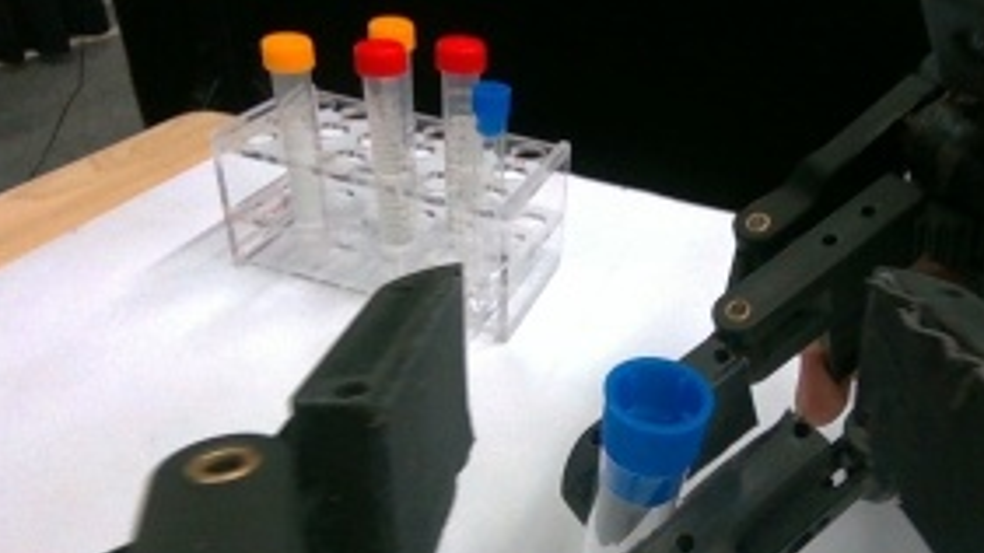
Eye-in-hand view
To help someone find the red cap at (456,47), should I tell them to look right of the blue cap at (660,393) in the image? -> no
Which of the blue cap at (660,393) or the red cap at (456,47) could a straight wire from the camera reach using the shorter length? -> the blue cap
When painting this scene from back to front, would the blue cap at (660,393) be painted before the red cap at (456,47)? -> no
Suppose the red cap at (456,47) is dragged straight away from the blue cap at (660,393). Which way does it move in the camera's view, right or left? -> left
